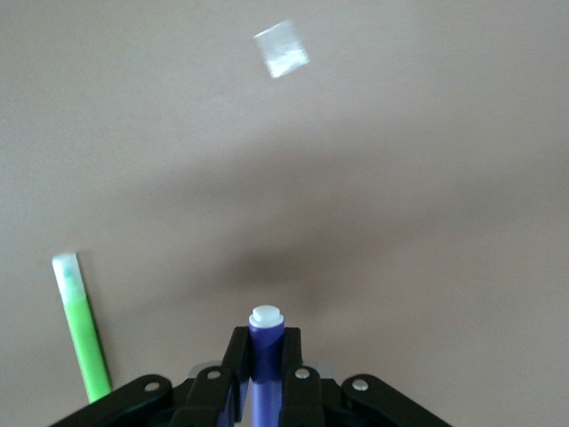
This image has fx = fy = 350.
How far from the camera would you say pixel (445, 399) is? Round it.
32 centimeters

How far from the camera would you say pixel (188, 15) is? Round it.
22 centimeters

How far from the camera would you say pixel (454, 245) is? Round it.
27 centimeters

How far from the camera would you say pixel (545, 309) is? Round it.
29 centimeters

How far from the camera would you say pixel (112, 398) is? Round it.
10 centimeters

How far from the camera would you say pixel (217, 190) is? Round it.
25 centimeters

